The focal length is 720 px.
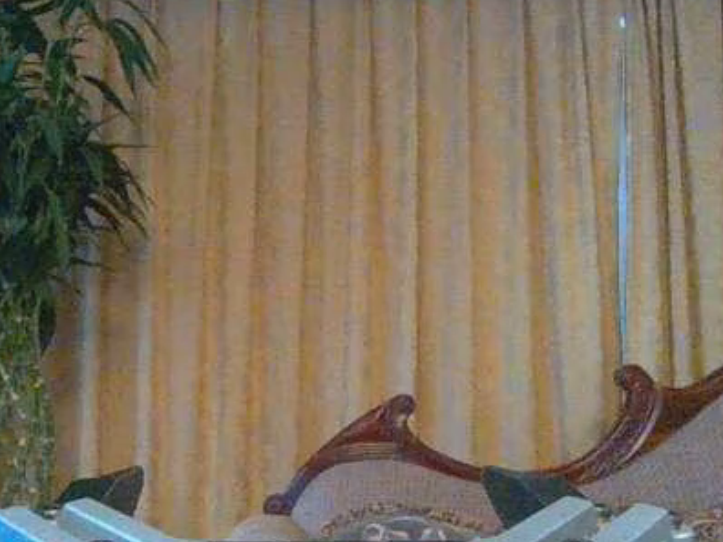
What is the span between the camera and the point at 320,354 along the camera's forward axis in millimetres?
2354

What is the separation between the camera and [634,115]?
7.948ft

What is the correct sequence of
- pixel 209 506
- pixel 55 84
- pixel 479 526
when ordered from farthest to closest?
1. pixel 209 506
2. pixel 55 84
3. pixel 479 526

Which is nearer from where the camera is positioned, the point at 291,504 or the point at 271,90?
the point at 291,504

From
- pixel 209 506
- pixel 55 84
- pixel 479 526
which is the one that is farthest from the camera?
pixel 209 506

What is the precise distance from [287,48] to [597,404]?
1.537 m

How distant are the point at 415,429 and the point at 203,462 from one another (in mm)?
711

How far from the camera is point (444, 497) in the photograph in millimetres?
1710

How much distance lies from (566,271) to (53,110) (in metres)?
1.583

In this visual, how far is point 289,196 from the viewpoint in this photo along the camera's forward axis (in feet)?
7.922

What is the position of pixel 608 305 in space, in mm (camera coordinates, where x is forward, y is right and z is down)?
(2338, 765, 112)

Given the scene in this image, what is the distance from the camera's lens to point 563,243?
2365 millimetres

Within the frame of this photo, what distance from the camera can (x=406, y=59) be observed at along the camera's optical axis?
2458 millimetres

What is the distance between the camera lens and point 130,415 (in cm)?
233.3

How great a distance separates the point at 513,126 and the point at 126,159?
1.282 meters

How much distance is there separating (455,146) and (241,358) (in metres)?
0.986

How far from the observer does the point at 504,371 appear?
92.22 inches

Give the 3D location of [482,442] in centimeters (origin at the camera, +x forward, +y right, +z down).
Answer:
(232.9, 38.4, 55.1)

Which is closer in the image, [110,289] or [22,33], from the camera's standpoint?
[22,33]

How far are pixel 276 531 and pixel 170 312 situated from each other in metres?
0.995

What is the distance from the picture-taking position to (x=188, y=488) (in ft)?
7.632

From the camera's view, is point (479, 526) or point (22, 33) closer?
point (479, 526)

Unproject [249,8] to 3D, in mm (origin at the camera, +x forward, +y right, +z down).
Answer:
(2497, -389, -903)
